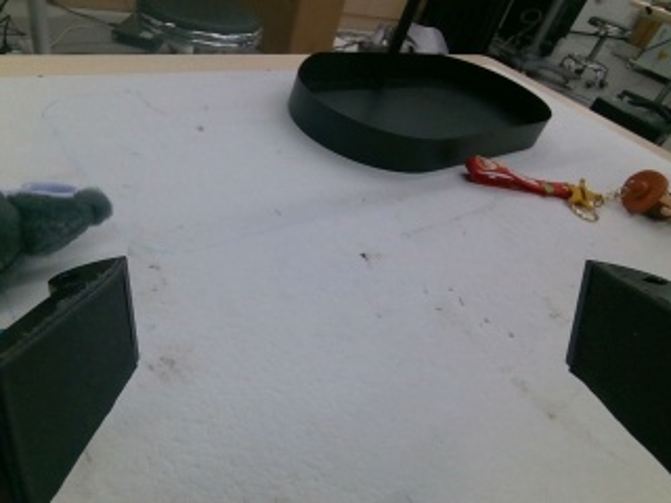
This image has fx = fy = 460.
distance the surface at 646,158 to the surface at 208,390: 58.0cm.
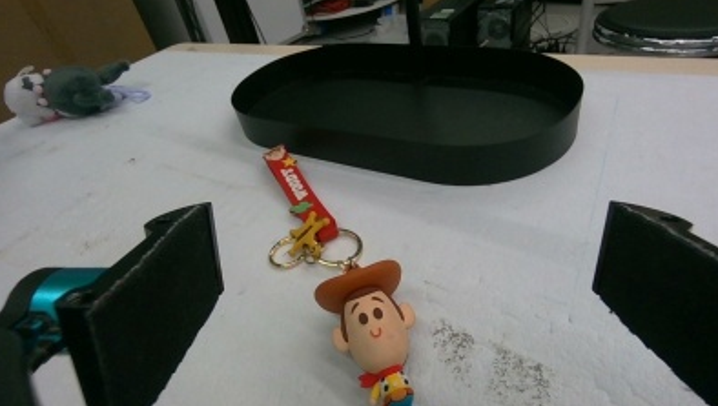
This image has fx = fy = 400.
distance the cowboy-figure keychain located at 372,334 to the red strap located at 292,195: 13.1cm.
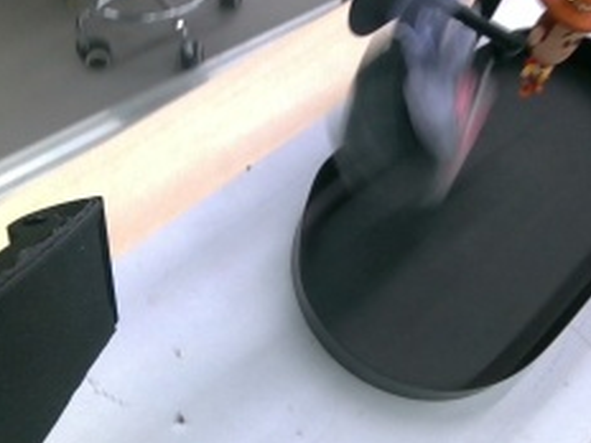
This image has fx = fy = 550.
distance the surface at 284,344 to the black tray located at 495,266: 13.4cm.
